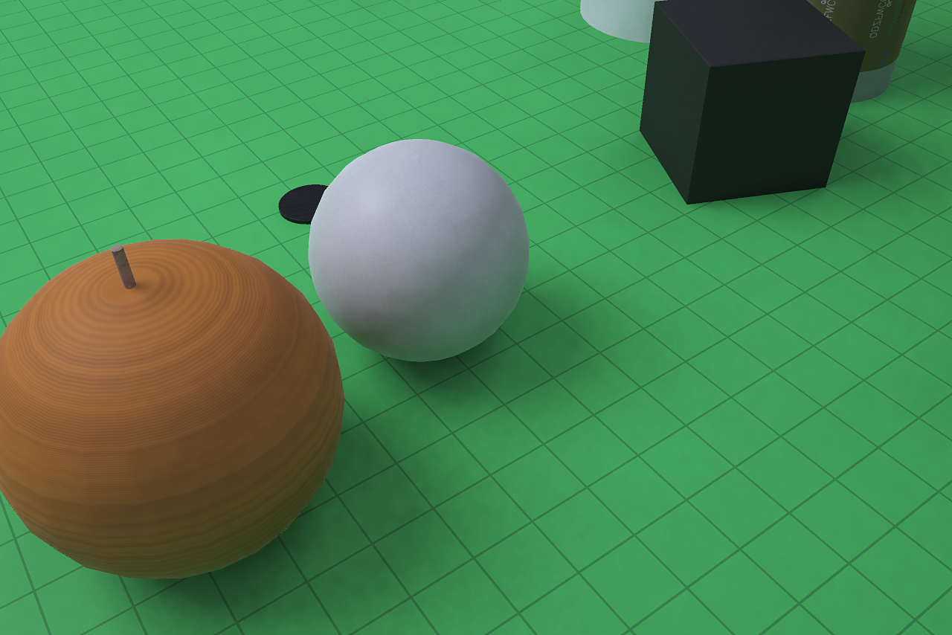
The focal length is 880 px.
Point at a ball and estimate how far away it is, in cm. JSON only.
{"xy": [419, 250], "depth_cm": 23.4}
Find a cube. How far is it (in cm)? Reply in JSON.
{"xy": [746, 96], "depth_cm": 31.3}
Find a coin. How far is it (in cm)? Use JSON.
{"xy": [301, 203], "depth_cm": 34.3}
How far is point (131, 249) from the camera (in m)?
0.20
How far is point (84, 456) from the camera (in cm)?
17.5
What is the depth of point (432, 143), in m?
0.25
